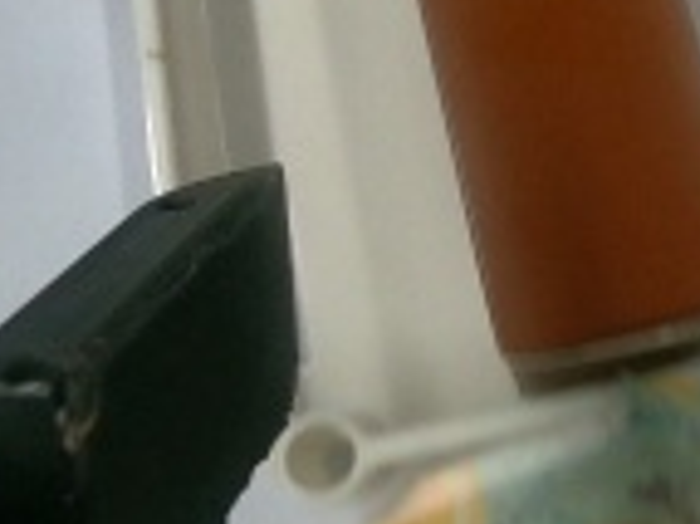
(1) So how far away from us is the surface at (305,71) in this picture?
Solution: 10.0 inches
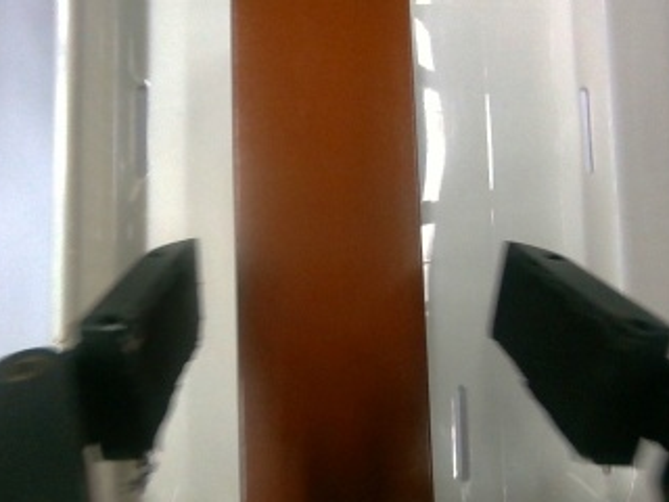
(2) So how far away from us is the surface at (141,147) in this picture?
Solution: 6.5 inches
